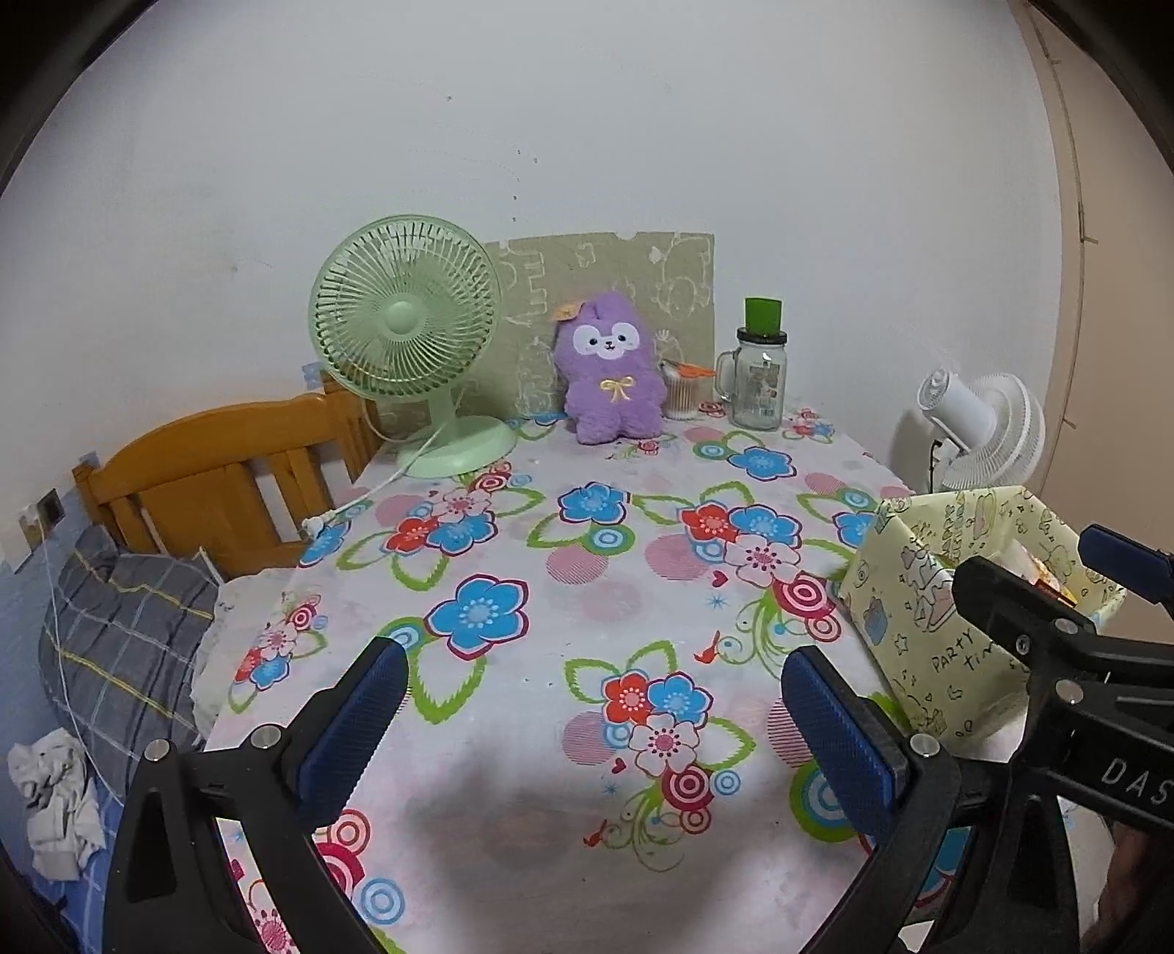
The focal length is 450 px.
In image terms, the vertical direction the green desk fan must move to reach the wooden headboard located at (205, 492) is down.
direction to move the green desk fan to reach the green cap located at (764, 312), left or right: right
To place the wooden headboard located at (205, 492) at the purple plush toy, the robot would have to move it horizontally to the right in the image.
